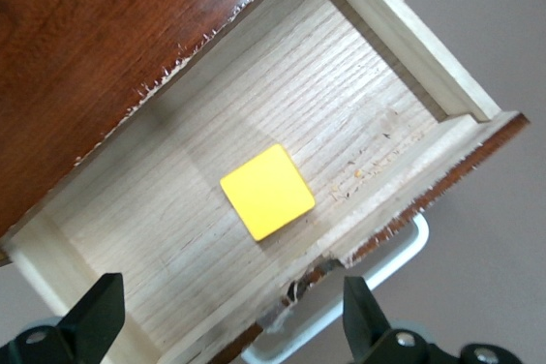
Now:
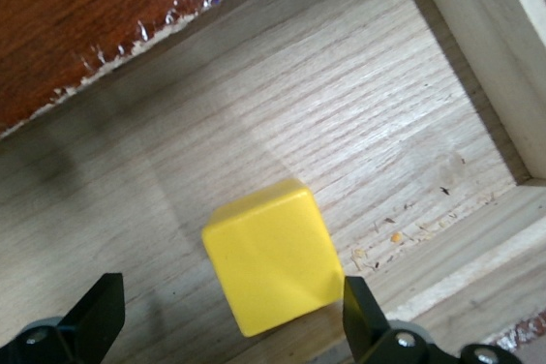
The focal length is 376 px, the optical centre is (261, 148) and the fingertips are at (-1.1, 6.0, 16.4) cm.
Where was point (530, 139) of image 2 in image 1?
[434, 89]
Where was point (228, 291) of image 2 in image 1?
[241, 215]
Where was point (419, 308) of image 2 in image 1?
[367, 210]
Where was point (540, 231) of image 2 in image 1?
[440, 147]
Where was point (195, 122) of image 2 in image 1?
[209, 120]
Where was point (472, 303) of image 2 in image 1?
[396, 199]
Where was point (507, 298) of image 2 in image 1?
[413, 190]
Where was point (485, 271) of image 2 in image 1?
[407, 179]
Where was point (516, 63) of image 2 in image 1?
[404, 41]
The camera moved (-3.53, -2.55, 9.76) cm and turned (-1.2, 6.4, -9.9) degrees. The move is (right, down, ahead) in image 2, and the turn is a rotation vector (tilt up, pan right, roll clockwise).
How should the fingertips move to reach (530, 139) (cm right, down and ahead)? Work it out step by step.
Match in image 1: (434, 89)
Lens distortion: small
With the camera's turn undone = (434, 89) rotated by (1.2, -6.4, 9.9) degrees = (394, 110)
Shift in x = 394 - 530 = -136 px
Pixels from centre = 394 - 261 = 133 px
Depth = (focal length * move right - pixels from centre * move ahead) / shift = (376 * (-3.53) - 133 * 9.76) / (-136) = (-1327.28 - 1298.08) / (-136) = -2625.36 / (-136) = 19.3 cm
Right of the camera = (x - centre x) * depth / focal length = (530 - 261) * 19.3 / 376 = 13.8 cm
Down from the camera = (y - centre y) * depth / focal length = (139 - 148) * 19.3 / 376 = -0.5 cm
From the fingertips = (right, down, depth) - fingertips = (13.8, -0.5, 19.3) - (-1.1, 6.0, 16.4) = (14.9, -6.5, 2.9) cm
Would the fingertips close on that exact spot? no
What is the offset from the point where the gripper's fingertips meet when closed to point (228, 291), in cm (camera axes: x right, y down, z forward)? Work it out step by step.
Match in image 1: (241, 215)
Lens distortion: small
With the camera's turn undone = (241, 215) rotated by (1.2, -6.4, 9.9) degrees = (188, 200)
Shift in y = 200 - 291 = -91 px
Pixels from centre = 200 - 148 = 52 px
Depth = (focal length * move down - pixels from centre * move ahead) / shift = (376 * (-2.55) - 52 * 9.76) / (-91) = (-958.8 - 507.52) / (-91) = -1466.32 / (-91) = 16.1 cm
Right of the camera = (x - centre x) * depth / focal length = (228 - 261) * 16.1 / 376 = -1.4 cm
Down from the camera = (y - centre y) * depth / focal length = (291 - 148) * 16.1 / 376 = 6.1 cm
From the fingertips = (right, down, depth) - fingertips = (-1.4, 6.1, 16.1) - (-1.1, 6.0, 16.4) = (-0.3, 0.1, -0.3) cm
Would the fingertips close on that exact spot? yes
